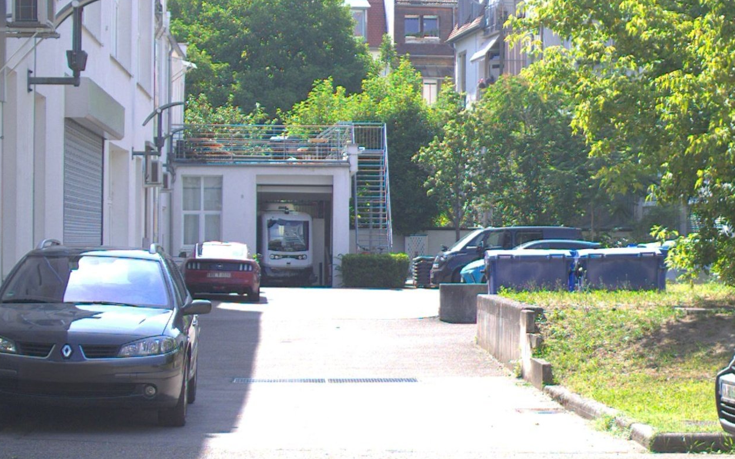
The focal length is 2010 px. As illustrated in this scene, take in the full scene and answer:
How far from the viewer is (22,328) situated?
1811 centimetres

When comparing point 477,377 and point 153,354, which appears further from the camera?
point 477,377

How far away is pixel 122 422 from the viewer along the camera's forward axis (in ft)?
53.7

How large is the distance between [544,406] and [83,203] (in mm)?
10969

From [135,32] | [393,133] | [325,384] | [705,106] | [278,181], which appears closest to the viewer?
[705,106]

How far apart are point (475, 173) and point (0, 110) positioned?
170ft

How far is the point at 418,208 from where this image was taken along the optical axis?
75.4 metres

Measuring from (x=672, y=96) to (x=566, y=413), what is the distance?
230 inches

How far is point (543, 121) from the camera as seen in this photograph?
7469 cm

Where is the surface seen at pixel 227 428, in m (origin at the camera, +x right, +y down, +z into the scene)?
(-1.10, 1.56, 15.90)

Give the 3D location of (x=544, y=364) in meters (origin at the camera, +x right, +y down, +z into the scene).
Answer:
(1.98, 1.50, 22.49)

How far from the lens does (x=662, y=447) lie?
14.7 meters

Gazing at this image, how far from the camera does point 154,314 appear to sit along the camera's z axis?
15948 millimetres

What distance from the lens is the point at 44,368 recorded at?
14965 millimetres

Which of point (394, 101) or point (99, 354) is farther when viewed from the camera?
point (394, 101)

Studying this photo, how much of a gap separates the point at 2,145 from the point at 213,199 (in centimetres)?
4443

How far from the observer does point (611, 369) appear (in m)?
20.8

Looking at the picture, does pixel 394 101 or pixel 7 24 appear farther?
pixel 394 101

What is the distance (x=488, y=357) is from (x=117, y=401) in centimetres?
1072

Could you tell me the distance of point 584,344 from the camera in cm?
2188

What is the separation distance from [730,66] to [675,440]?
6.61 m

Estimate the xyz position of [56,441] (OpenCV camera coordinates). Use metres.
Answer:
(-2.25, 1.53, 14.71)

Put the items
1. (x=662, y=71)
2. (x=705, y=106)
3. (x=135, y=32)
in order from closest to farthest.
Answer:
1. (x=705, y=106)
2. (x=662, y=71)
3. (x=135, y=32)
